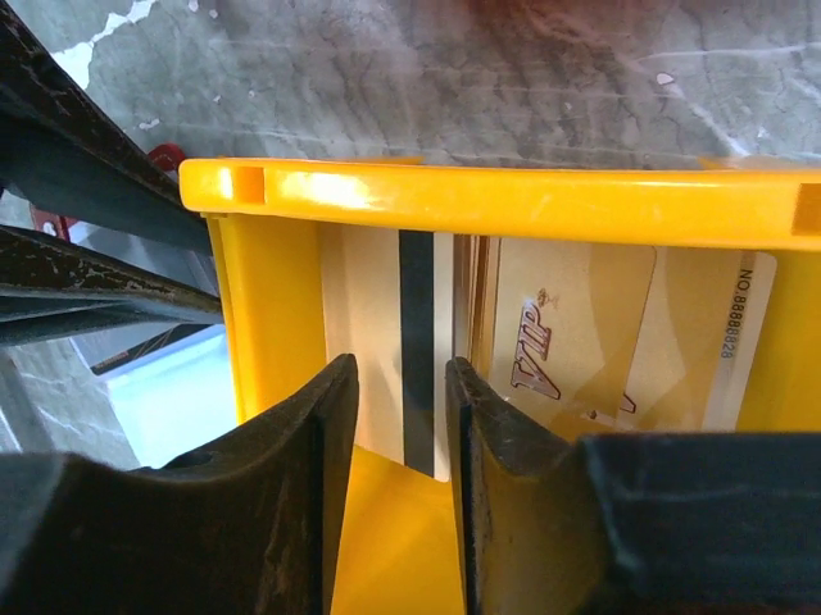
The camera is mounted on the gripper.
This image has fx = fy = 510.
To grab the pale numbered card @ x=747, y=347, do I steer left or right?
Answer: right
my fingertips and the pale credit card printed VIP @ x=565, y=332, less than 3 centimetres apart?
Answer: no
